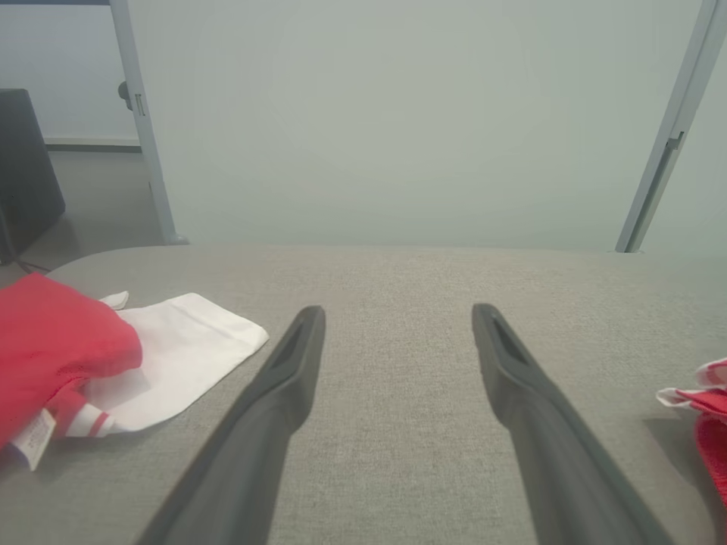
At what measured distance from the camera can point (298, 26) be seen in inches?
25.06

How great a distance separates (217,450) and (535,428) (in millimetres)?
57

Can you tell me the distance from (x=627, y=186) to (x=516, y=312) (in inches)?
24.82

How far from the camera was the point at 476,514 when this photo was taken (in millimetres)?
178

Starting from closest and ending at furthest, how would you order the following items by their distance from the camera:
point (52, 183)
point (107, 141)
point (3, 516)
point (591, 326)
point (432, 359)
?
point (3, 516)
point (432, 359)
point (591, 326)
point (52, 183)
point (107, 141)

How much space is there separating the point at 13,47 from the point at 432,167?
3.146 m

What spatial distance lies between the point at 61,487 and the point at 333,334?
179 millimetres

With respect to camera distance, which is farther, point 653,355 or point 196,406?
point 653,355

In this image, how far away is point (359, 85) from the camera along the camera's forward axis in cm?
67.4

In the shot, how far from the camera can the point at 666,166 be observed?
714 millimetres

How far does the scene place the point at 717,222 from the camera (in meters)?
0.766

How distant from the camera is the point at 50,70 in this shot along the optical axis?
2.531 metres

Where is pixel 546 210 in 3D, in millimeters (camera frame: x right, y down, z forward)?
(393, -136, 769)

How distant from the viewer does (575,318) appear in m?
0.317

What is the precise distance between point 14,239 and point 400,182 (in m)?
1.333

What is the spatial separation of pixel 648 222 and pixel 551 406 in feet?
3.088

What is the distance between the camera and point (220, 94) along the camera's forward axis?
0.692 metres

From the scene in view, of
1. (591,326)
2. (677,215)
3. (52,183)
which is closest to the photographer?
(591,326)

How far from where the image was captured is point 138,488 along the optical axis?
195 millimetres

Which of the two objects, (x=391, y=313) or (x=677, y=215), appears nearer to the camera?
(x=391, y=313)

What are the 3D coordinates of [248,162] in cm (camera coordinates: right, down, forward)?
(-21.7, -21.0, 74.6)

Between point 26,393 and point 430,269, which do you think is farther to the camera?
point 430,269

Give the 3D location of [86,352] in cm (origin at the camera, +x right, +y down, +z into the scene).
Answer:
(-15.6, 4.6, 22.2)
